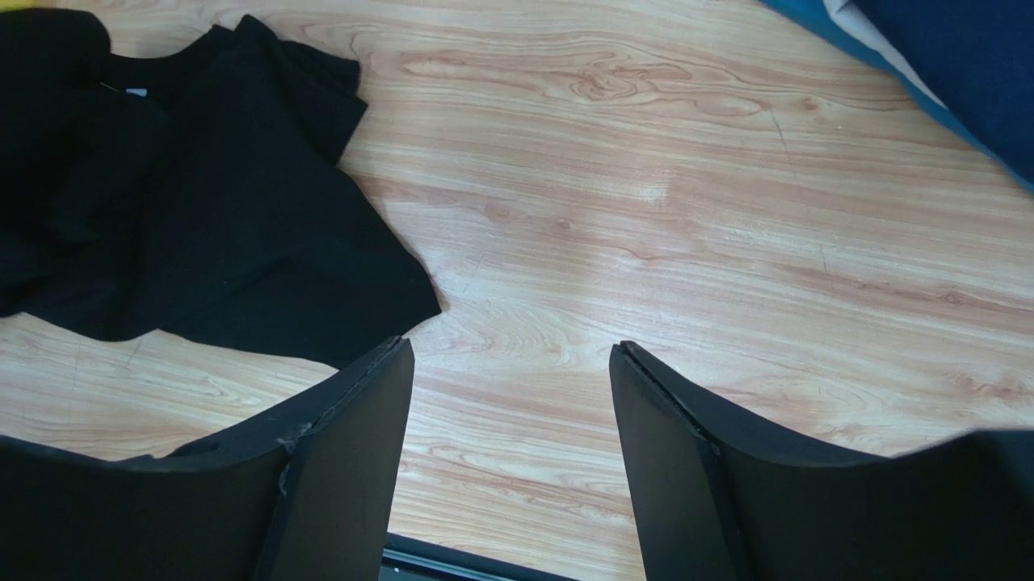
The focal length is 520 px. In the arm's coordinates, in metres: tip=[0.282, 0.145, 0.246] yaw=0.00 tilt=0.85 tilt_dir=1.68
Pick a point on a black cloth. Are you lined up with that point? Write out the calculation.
Black cloth: pixel (191, 228)
Going straight down, the gripper lands at: (551, 301)
Offset right in the picture ≈ -0.282 m
Offset up in the picture ≈ 0.057 m
Picture right, in the arm's axes = (cos(yaw), sin(yaw)) = (cos(0.00), sin(0.00)) = (1.000, 0.000)
Picture up, in the arm's axes = (-sin(yaw), cos(yaw)) = (0.000, 1.000)
Move = offset right · picture right + offset up · picture up = -0.282 · (1.000, 0.000) + 0.057 · (0.000, 1.000) = (-0.282, 0.057) m
Goal = tip + move = (0.282, 0.145) + (-0.282, 0.057) = (0.000, 0.202) m
Distance to move = √((-0.282)² + 0.057²) = 0.288 m
Lined up (within 0.02 m)? 0.288 ≥ 0.02, so no
